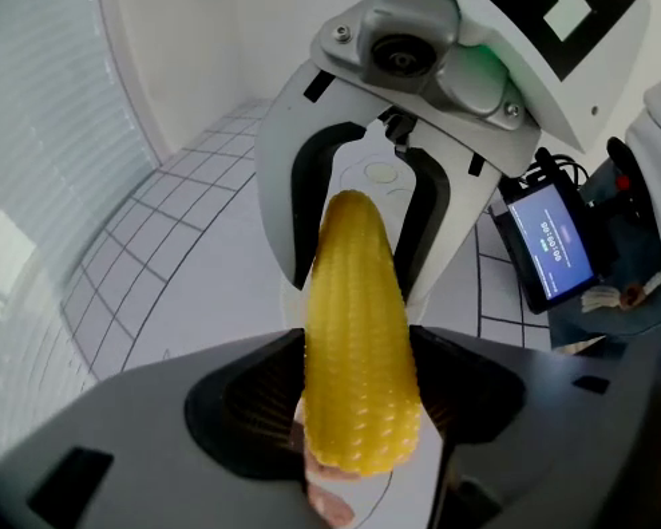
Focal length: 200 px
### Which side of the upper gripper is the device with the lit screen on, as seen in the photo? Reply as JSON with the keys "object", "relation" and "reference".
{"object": "device with the lit screen", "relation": "to the right of", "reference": "upper gripper"}

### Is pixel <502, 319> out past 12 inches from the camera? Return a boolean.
false

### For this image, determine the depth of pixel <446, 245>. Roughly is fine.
~4 inches

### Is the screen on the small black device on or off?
The screen is on.

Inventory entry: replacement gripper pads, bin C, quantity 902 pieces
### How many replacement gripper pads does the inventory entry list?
The entry lists 902 pieces.

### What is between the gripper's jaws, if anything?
A yellow corn cob

